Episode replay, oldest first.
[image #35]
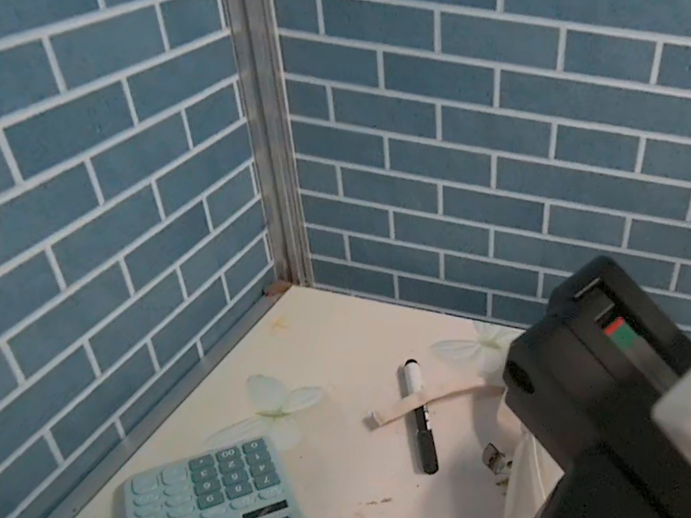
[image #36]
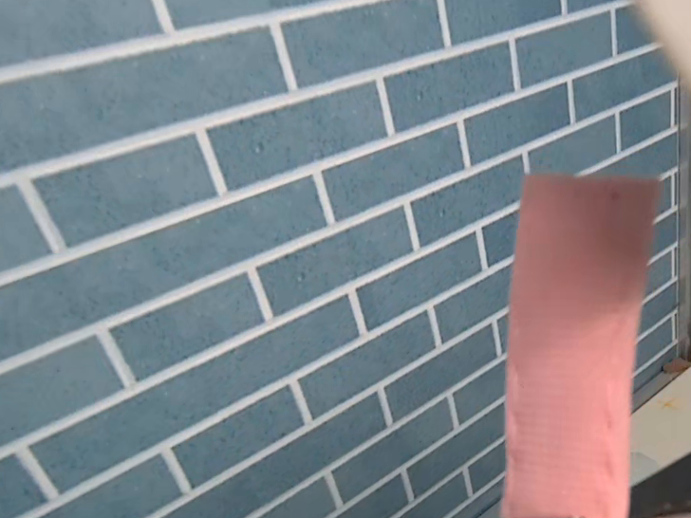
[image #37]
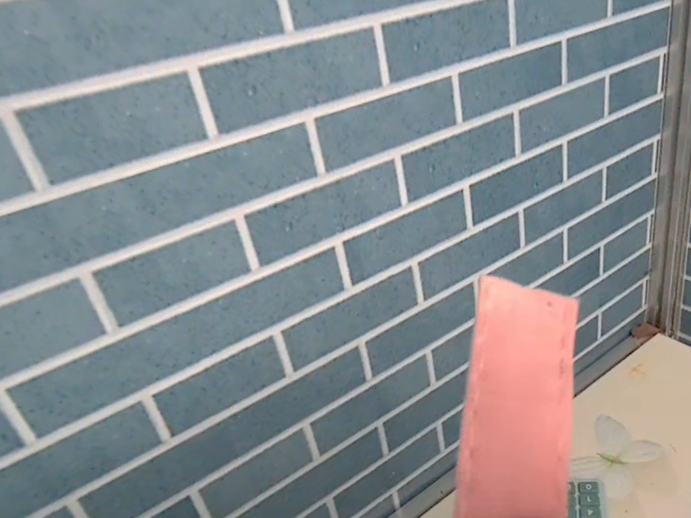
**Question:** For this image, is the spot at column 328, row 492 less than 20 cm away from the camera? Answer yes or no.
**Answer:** no

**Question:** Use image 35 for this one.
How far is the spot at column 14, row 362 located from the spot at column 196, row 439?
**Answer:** 14.5 cm

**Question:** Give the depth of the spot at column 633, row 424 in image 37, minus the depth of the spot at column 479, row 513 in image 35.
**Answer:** 9.7 cm

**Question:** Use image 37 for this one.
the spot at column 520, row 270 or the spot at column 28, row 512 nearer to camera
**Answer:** the spot at column 28, row 512

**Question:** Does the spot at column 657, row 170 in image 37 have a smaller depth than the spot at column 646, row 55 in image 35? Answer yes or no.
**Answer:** no

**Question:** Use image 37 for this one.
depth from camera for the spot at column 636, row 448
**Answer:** 57.7 cm

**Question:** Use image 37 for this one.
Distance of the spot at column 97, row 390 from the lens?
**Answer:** 44.0 cm

